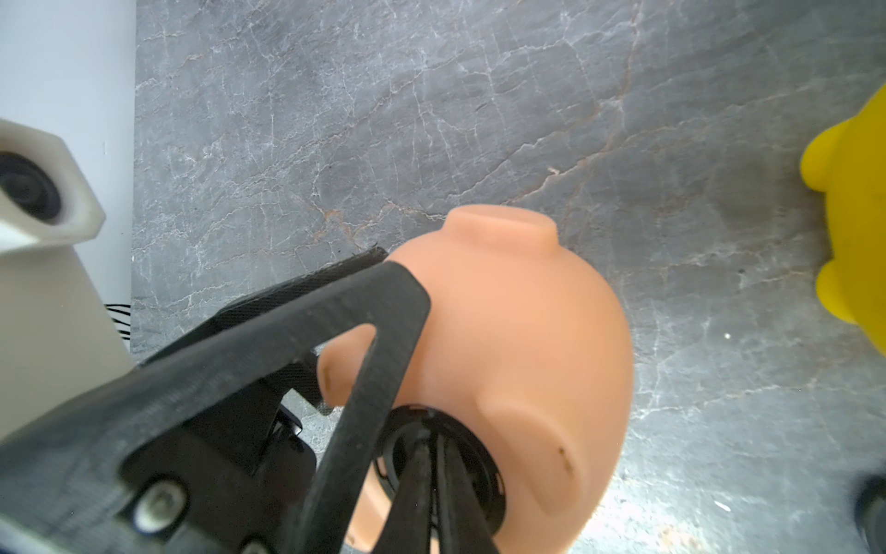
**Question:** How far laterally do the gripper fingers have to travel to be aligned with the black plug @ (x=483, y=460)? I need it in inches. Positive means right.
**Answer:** +0.5

